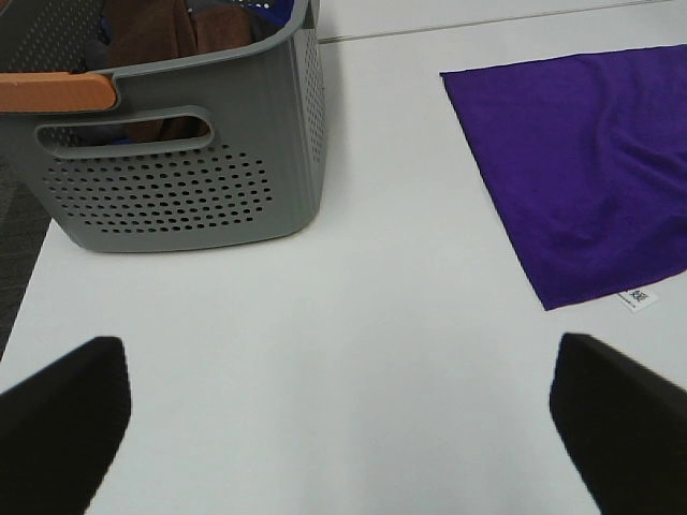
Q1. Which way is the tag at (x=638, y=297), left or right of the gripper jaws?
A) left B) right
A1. B)

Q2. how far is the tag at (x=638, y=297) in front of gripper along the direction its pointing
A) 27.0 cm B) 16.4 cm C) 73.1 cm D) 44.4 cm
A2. A)

